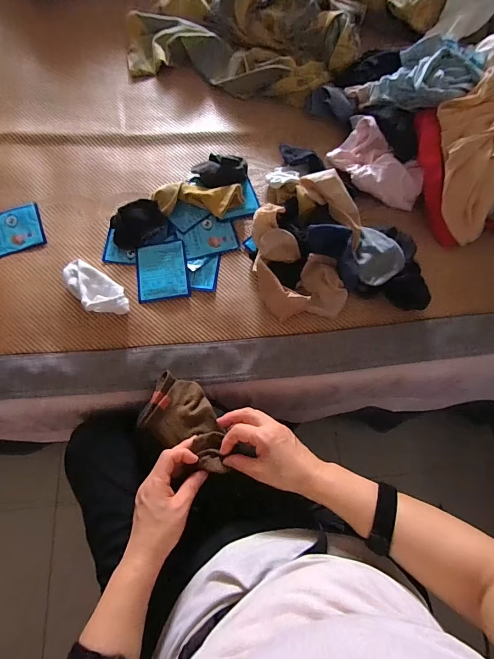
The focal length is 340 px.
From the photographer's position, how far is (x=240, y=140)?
0.707 meters

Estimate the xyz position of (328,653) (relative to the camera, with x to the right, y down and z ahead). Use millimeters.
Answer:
(54, 213, 225)

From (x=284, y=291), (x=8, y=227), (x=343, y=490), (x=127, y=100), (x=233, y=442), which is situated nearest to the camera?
(x=343, y=490)

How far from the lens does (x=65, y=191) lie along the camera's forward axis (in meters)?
0.636

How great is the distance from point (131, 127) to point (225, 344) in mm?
492

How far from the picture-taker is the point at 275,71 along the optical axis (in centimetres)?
70.1

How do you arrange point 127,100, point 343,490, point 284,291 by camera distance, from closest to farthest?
point 343,490
point 284,291
point 127,100

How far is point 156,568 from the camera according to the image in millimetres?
383

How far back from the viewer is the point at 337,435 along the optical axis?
997mm

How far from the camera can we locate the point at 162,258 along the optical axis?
59.5 centimetres

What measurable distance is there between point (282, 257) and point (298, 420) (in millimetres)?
349

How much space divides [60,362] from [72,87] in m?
0.587

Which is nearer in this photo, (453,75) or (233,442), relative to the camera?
(233,442)

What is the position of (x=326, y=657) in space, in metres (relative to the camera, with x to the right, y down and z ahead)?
(0.052, 0.214, 0.223)

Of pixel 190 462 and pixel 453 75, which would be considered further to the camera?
pixel 453 75

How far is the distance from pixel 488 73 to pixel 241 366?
0.640 metres

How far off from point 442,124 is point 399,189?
0.112 metres

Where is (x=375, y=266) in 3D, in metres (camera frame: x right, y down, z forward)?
(0.212, -0.105, 0.565)

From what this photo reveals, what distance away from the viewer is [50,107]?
0.694 m

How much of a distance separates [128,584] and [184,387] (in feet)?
0.795

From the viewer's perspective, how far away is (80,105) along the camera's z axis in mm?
700

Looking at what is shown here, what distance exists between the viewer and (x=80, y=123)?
0.687 m

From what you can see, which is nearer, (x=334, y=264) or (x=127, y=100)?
(x=334, y=264)
